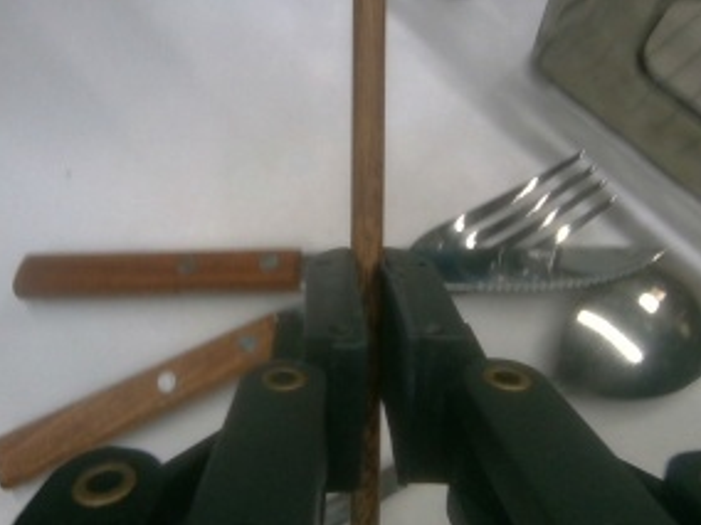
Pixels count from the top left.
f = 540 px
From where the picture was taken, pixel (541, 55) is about 18.2cm away.
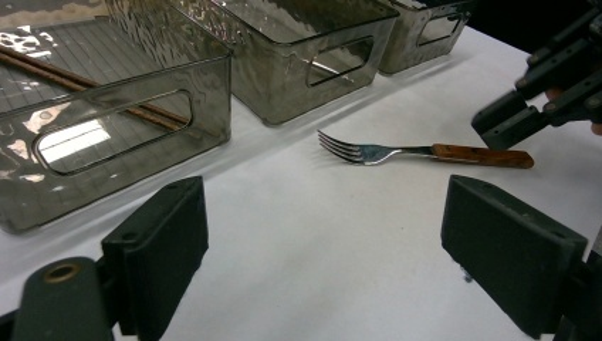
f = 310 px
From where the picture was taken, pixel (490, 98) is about 37.1cm away.
